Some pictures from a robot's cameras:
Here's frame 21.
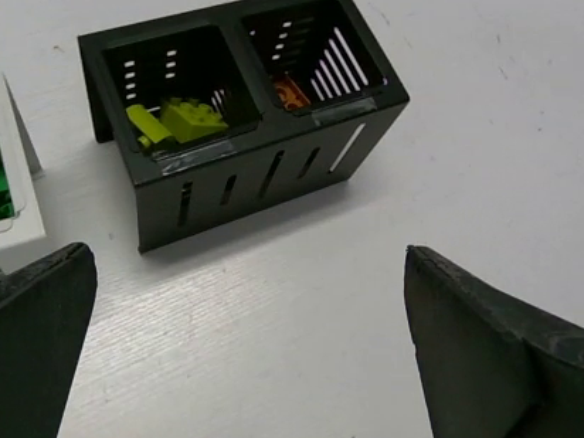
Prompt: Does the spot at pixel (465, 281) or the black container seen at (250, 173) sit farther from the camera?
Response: The farther one is the black container seen at (250, 173).

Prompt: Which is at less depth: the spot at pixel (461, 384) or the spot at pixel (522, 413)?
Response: The spot at pixel (522, 413), it seems.

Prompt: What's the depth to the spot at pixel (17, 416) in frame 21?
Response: 10.4 cm from the camera.

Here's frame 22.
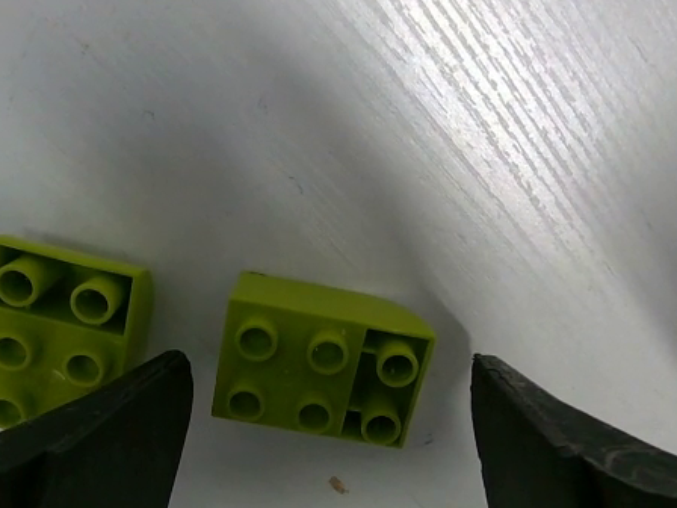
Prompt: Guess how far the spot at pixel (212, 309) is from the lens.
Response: It's 15.1 cm away.

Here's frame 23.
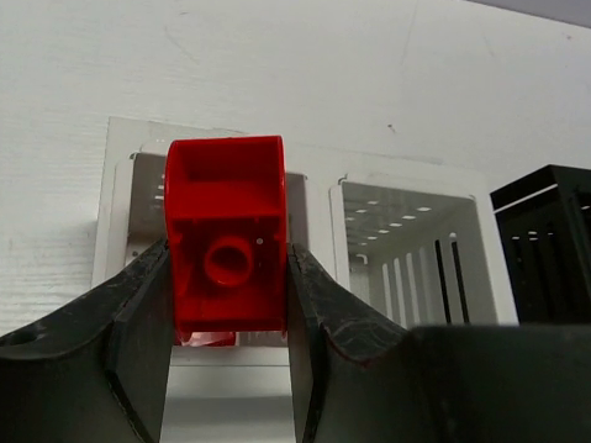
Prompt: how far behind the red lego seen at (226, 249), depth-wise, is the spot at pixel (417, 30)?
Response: Approximately 34.1 cm.

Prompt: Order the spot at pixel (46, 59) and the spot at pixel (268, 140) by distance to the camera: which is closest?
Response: That would be the spot at pixel (268, 140).

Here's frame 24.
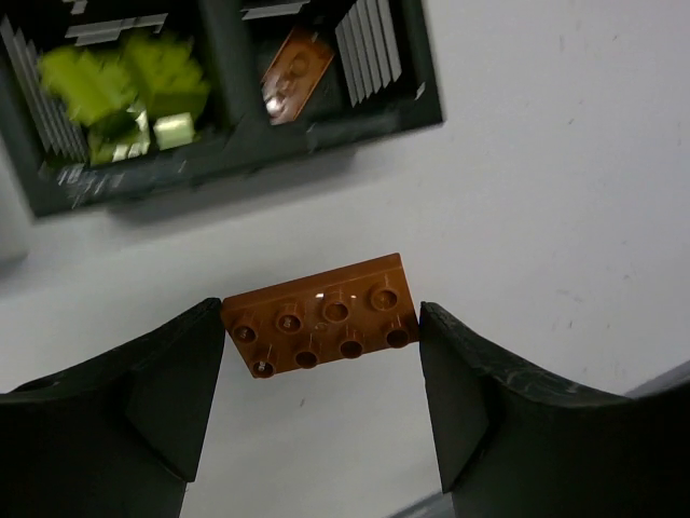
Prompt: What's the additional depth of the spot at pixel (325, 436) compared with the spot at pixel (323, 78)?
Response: Roughly 6.5 cm.

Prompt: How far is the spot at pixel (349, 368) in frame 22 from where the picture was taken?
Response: About 13.3 cm from the camera.

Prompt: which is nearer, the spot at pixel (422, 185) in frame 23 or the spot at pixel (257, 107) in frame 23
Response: The spot at pixel (422, 185) in frame 23, it seems.

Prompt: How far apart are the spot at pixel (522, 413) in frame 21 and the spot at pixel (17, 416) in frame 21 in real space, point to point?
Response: Estimated: 8.8 cm.

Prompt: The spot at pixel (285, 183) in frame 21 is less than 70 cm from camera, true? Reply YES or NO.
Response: YES

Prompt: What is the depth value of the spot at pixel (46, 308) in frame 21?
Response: Around 11.6 cm.

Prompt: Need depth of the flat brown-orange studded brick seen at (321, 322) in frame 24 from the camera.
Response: I'd say 14.3 cm.

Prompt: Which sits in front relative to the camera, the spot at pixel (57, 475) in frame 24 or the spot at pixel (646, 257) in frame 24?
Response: Pretty sure it's the spot at pixel (57, 475) in frame 24.

